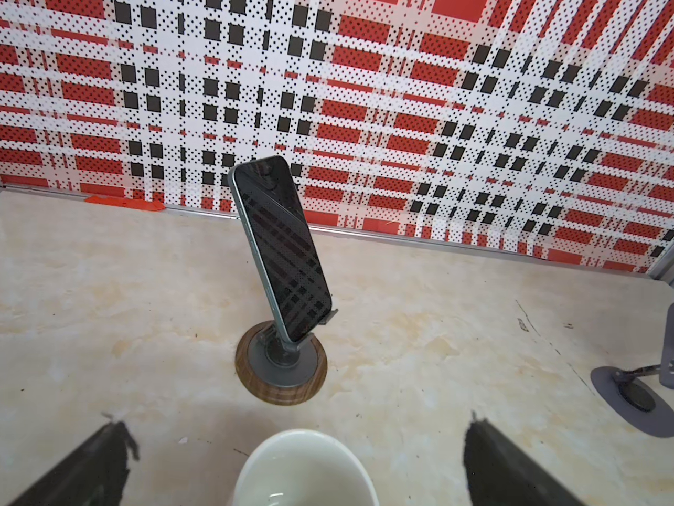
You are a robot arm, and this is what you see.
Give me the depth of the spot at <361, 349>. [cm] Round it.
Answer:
about 40 cm
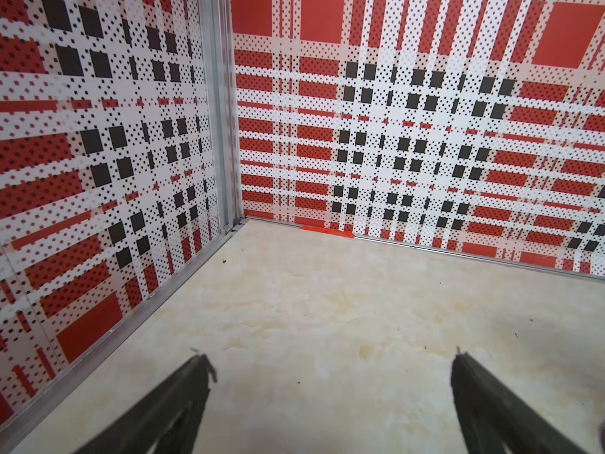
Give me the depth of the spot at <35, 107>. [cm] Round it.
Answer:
about 24 cm
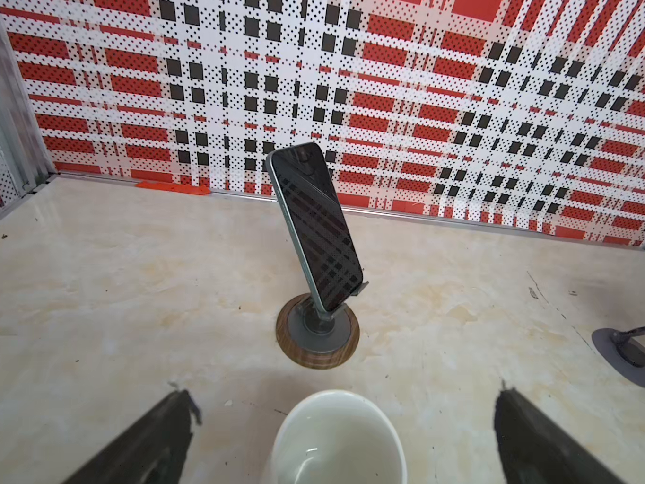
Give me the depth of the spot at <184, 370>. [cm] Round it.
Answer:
about 31 cm
